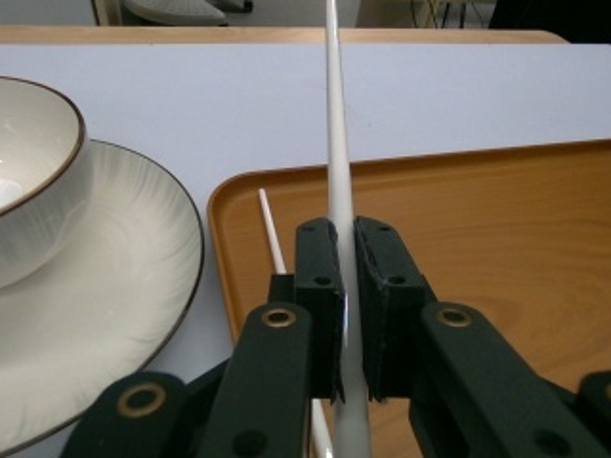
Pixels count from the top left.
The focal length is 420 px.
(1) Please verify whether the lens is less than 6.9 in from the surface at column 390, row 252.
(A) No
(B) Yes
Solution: B
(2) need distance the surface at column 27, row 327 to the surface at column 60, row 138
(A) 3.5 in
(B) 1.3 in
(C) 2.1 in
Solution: A
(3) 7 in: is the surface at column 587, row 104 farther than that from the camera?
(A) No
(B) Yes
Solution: B
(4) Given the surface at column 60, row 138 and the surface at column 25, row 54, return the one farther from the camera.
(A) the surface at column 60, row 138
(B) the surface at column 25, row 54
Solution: B
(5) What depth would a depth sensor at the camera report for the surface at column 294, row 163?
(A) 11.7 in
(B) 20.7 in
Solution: A
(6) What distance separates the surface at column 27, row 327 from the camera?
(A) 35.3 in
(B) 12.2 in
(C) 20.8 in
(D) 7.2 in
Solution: D
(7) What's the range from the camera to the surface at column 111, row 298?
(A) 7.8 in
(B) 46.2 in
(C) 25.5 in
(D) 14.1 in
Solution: A
